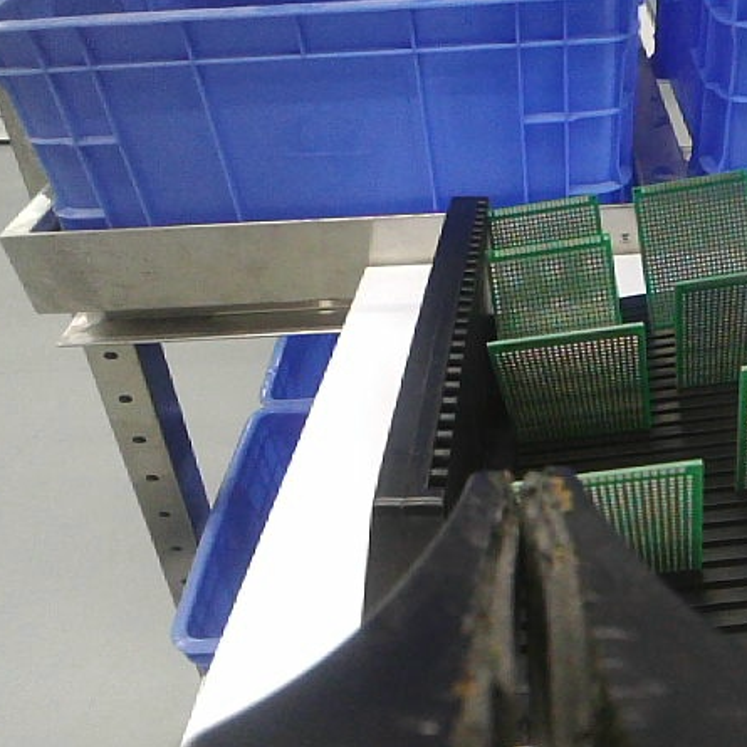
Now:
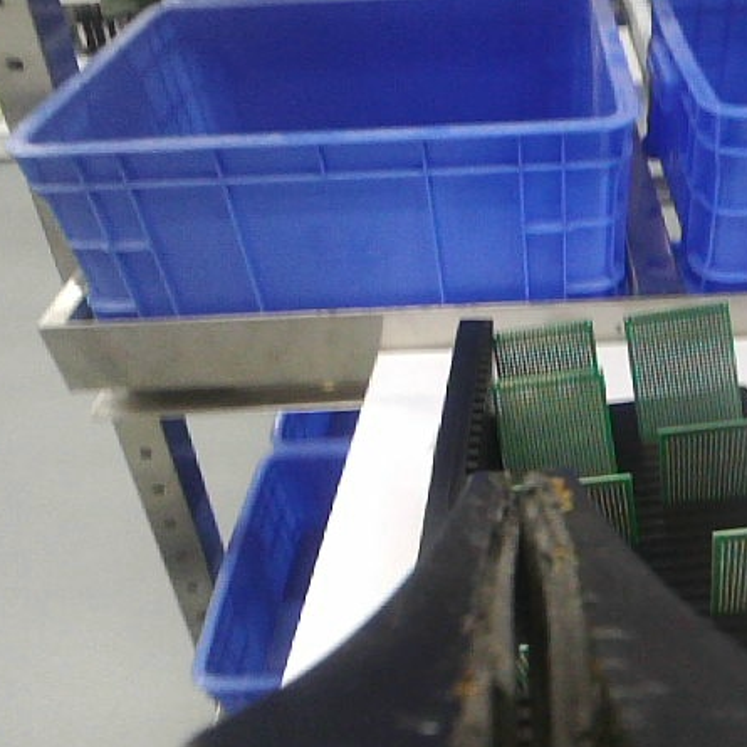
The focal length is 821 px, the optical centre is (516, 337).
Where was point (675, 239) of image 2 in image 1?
[685, 147]
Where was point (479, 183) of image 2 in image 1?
[473, 66]
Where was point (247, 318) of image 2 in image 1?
[224, 225]
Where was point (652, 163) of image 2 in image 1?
[660, 82]
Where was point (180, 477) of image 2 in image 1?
[163, 430]
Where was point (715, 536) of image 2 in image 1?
[745, 364]
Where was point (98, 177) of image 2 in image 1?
[59, 60]
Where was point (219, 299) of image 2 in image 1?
[193, 206]
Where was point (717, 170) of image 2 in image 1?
[734, 47]
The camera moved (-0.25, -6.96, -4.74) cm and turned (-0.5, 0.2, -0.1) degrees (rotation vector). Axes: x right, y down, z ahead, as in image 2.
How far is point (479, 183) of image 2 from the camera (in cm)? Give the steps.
Same point in image 1: (473, 66)
Lens distortion: small
Corrected for the turn = (473, 66) rotated by (0.5, -0.2, 0.1) degrees = (470, 58)
Disparity in y = 58 - 183 = -125 px
Pixels from centre = 58 - 337 = -279 px
Depth = (focal length · move down - pixels from centre · move ahead) / disparity = (821 · (-6.96) - (-279) · (-4.74)) / (-125) = (-5714.16 - 1322.46) / (-125) = -7036.62 / (-125) = 56.3 cm
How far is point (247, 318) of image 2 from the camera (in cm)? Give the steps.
Same point in image 1: (224, 225)
Lens distortion: small
Corrected for the turn = (224, 225) rotated by (0.5, -0.2, 0.1) degrees = (221, 217)
Disparity in y = 217 - 318 = -101 px
Pixels from centre = 217 - 337 = -120 px
Depth = (focal length · move down - pixels from centre · move ahead) / disparity = (821 · (-6.96) - (-120) · (-4.74)) / (-101) = (-5714.16 - 568.8) / (-101) = -6282.96 / (-101) = 62.2 cm
